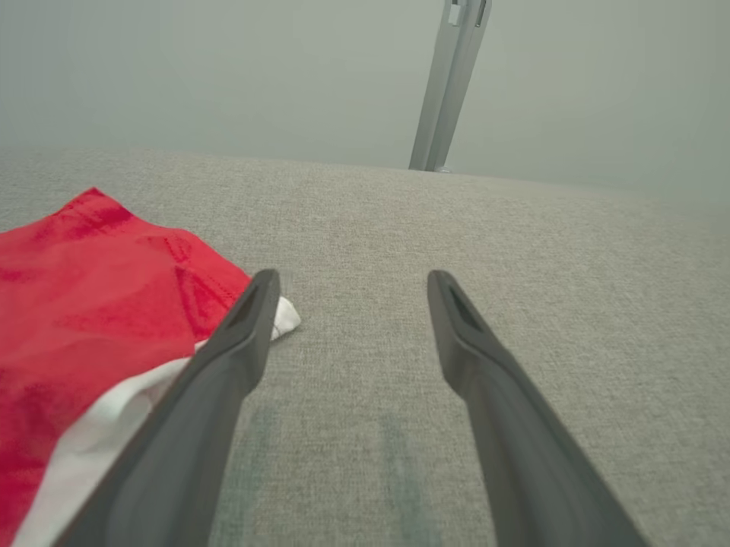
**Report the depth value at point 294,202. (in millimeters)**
246 millimetres

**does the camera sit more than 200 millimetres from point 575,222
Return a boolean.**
True

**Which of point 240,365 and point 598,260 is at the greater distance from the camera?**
Point 598,260

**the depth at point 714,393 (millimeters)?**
170 millimetres

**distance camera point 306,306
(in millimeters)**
172 millimetres

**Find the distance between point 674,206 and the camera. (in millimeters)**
345 millimetres

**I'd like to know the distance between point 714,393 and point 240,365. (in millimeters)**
208 millimetres

